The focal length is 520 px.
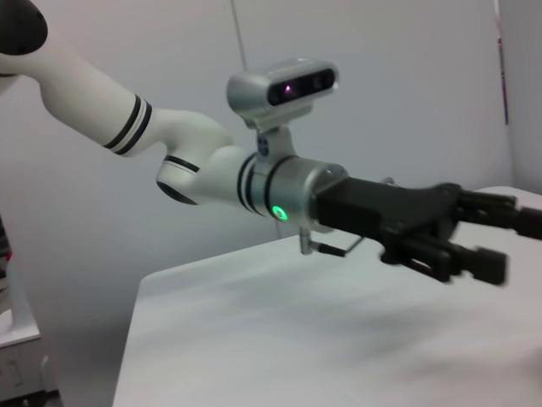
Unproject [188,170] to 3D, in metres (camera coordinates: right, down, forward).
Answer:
(-0.096, -0.038, 0.602)

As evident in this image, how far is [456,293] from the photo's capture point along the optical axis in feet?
2.035

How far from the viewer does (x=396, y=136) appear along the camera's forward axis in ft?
3.143

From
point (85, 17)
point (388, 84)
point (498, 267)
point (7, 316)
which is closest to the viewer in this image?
point (498, 267)

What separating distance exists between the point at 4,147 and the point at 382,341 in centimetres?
63.5

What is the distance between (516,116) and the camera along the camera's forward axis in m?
0.973

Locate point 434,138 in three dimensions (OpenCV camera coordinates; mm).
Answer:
(309, -122, 978)

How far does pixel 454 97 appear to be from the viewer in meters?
0.969

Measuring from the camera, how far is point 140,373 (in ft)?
1.923

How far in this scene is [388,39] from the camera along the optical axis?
914 millimetres

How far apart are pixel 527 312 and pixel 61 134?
701 mm

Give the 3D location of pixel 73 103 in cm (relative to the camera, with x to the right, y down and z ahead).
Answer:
(-20.6, -10.5, 54.5)

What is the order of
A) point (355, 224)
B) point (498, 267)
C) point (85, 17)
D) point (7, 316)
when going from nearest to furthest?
point (498, 267) < point (355, 224) < point (85, 17) < point (7, 316)

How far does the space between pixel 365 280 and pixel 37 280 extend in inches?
21.41

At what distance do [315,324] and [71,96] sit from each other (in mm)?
369

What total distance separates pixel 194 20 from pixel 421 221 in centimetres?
56.4

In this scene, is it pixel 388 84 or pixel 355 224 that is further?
pixel 388 84

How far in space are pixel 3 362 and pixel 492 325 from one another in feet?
6.982

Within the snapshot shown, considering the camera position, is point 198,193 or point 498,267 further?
point 198,193

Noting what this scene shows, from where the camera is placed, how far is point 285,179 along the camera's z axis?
19.99 inches

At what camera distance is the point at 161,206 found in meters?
0.891

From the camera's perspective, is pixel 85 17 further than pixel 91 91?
Yes

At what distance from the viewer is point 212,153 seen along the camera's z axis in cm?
60.1
